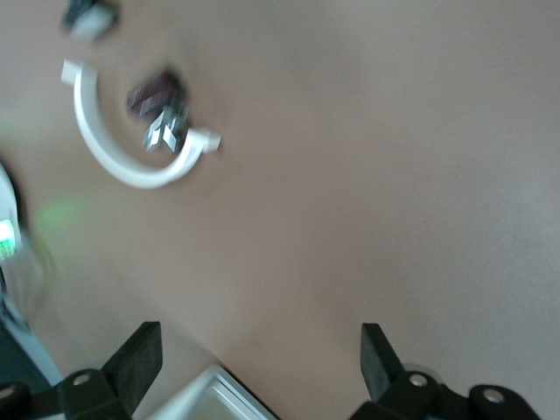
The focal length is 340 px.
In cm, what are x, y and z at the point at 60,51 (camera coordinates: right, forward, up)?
(-25.5, 38.7, 18.7)

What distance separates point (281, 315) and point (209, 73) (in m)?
0.283

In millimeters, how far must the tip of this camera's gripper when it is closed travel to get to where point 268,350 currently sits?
303

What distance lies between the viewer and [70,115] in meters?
0.418

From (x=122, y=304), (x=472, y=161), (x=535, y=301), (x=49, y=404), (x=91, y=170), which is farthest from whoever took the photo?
(x=122, y=304)

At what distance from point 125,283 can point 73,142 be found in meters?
0.210

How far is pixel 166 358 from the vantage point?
1.750 feet

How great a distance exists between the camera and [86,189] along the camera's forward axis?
45.6 centimetres

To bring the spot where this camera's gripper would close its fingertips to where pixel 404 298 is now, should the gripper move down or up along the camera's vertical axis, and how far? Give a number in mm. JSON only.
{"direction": "down", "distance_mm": 24}

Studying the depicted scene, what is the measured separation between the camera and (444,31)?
252 millimetres

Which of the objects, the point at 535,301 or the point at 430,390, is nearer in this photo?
the point at 430,390

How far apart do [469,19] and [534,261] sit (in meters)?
0.203

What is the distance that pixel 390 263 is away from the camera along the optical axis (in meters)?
0.336

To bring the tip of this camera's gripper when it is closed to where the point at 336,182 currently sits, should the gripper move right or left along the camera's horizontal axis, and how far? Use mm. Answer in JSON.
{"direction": "right", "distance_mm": 62}

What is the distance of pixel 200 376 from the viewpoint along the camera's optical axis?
1.704 feet

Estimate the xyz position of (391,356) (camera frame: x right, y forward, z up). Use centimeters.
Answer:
(3.9, 12.0, -5.1)

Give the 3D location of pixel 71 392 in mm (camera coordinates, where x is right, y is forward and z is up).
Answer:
(-61, 97, -52)

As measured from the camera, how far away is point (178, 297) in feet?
1.542

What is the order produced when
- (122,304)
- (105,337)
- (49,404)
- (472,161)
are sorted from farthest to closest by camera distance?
(105,337)
(122,304)
(472,161)
(49,404)

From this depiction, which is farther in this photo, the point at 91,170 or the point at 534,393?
the point at 91,170

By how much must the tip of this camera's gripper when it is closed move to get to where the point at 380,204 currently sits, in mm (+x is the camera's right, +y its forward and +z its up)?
(102, 154, 71)

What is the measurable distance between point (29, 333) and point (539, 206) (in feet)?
2.782

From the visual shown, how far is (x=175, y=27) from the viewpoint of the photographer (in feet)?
1.072

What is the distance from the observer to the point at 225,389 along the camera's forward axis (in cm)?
47.1

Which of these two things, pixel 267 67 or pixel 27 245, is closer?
pixel 267 67

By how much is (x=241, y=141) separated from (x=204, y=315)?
25.2 centimetres

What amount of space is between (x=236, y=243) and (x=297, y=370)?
0.617ft
